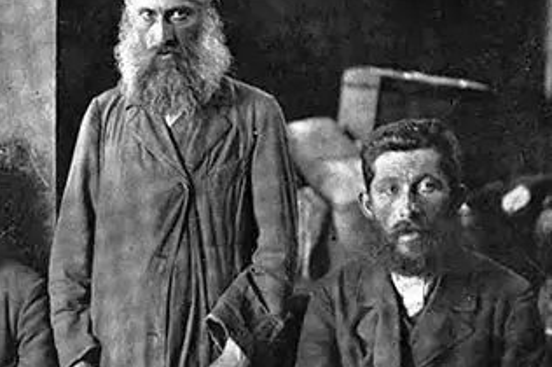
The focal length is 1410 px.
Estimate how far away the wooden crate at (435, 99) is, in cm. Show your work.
Opposite edges: (340, 77), (489, 95)
True span ≈ 38.5 cm
Span in the image = √((489 - 340)² + (95 - 77)²) = 150 px
Distance from the camera = focal length × true span / span in the image = 1410 × 38.5 / 150 = 361.9 cm
